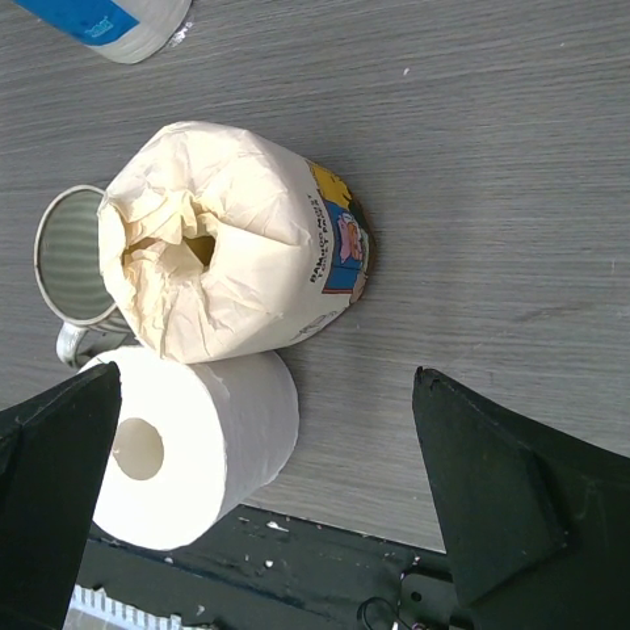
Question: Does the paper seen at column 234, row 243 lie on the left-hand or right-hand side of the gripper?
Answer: left

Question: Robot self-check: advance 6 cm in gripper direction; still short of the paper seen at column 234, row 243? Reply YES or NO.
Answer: YES

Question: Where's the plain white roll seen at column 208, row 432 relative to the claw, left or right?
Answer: left

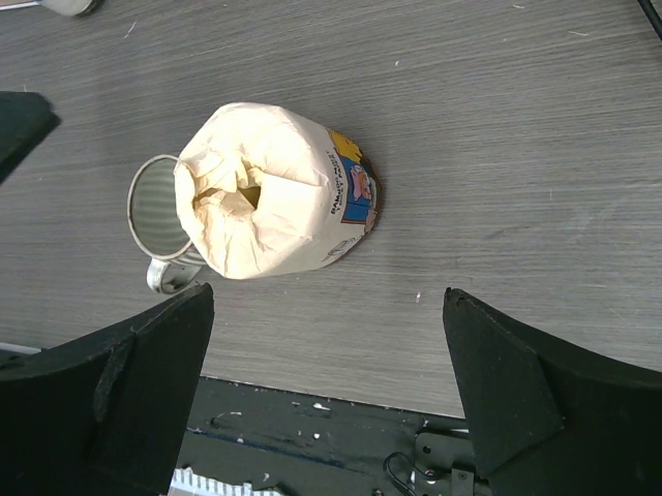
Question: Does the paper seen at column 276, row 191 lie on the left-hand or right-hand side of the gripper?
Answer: left

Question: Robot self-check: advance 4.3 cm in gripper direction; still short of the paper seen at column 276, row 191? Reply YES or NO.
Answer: YES

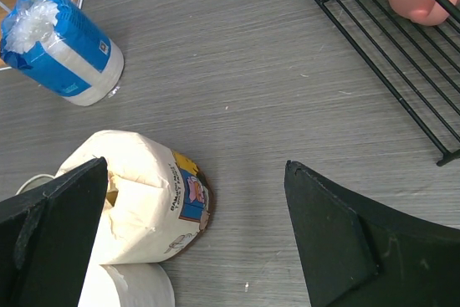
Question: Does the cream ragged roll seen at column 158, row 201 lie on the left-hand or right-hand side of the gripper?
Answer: left

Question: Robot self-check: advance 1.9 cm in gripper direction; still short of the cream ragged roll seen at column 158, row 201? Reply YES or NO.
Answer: YES

